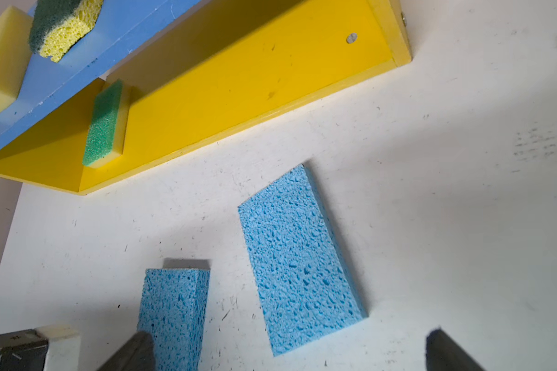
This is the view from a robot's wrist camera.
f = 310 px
Q: Suppose the green sponge seen at (105, 139) is centered in the frame; which way should the camera turn to center the blue sponge seen at (311, 304) instead, right or left?
1) left
2) right
A: 2
Q: After the wrist spins the camera half a turn around its viewing axis, where would the blue sponge seen at (311, 304) be relative to the green sponge seen at (105, 139): left or right?
1) right
2) left
A: 2
Q: In pixel coordinates with the origin at the top-left and y increasing downward, which has the smaller y value: the blue sponge seen at (311, 304) or the green sponge seen at (105, 139)?
1) the blue sponge
2) the green sponge
A: 2
